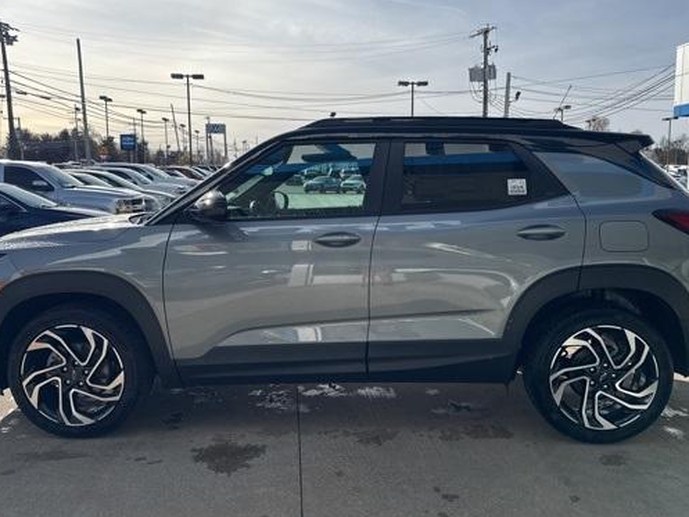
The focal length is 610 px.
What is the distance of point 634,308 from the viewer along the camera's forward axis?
368 centimetres

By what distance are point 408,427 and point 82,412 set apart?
2000 mm

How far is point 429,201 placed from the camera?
3520 mm

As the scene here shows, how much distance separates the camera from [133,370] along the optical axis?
3597 mm

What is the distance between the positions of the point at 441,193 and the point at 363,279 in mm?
680

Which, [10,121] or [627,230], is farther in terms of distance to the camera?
[10,121]

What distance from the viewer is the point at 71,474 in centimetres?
331

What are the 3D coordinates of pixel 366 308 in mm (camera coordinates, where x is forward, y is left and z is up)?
(3470, -127, -284)

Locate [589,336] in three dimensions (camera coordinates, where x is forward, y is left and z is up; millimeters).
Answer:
(3530, -1437, -454)

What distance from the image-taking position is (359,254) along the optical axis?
11.2 ft

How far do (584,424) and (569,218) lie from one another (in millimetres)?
1231

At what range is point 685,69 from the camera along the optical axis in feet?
58.7

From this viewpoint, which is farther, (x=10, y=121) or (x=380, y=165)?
(x=10, y=121)

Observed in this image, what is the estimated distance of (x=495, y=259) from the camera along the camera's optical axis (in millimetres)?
3426

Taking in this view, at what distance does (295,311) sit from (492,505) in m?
1.45

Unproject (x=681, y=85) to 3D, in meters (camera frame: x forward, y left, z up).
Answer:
(18.13, -10.12, 5.21)

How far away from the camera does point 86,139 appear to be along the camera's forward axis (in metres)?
39.0

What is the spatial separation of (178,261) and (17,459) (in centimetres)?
145

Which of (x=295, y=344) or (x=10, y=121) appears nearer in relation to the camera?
(x=295, y=344)

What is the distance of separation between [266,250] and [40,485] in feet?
5.57

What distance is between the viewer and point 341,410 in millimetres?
4140
